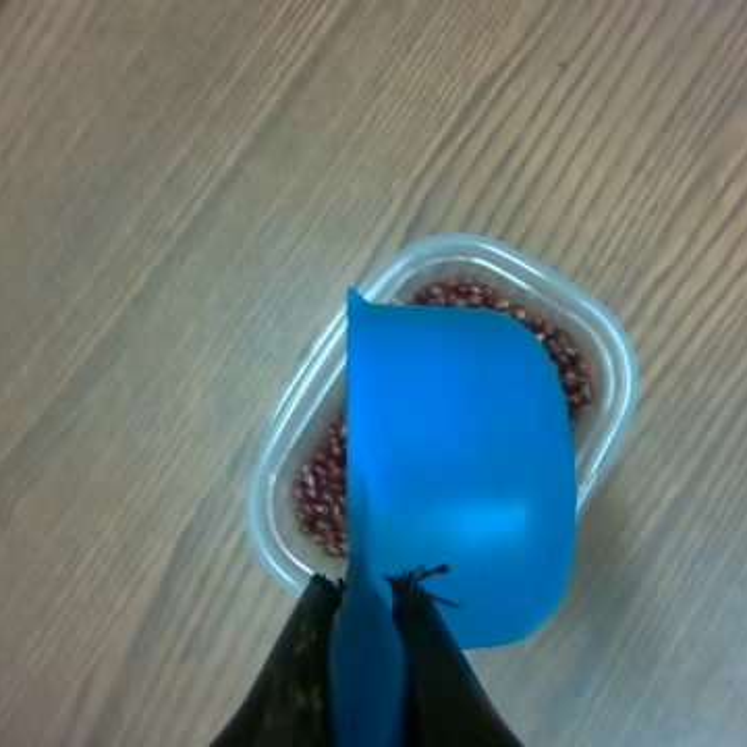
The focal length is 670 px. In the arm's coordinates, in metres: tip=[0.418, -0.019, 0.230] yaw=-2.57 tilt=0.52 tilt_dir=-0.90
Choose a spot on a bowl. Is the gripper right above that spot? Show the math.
Bowl: pixel (449, 256)
Spot straight below the gripper: (414, 486)
Gap right in the picture: about 0.015 m
Gap up in the picture: about 0.096 m
Picture right, in the arm's axes = (cos(yaw), sin(yaw)) = (cos(-2.57), sin(-2.57)) = (-0.841, -0.541)
Picture up, in the arm's axes = (-sin(yaw), cos(yaw)) = (0.541, -0.841)
Move = gap right * picture right + gap up * picture up = 0.015 * (-0.841, -0.541) + 0.096 * (0.541, -0.841) = (0.039, -0.089) m
Target = tip + move = (0.418, -0.019) + (0.039, -0.089) = (0.457, -0.108) m
Length of the move = sqrt(0.039^2 + (-0.089)^2) = 0.097 m
Lined up (within 0.02 m)? 0.097 >= 0.02, so no
